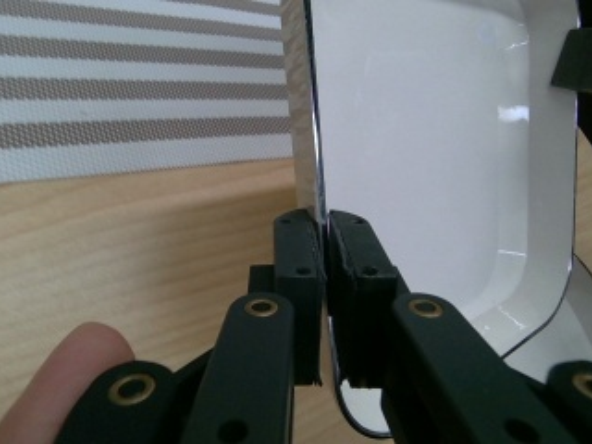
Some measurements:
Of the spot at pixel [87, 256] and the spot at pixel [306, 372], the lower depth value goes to the spot at pixel [306, 372].
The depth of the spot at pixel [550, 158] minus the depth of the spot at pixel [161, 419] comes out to 14.3 cm.
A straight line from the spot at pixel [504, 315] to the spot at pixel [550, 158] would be 7.9 cm long.
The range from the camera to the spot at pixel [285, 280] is 7.6 cm.
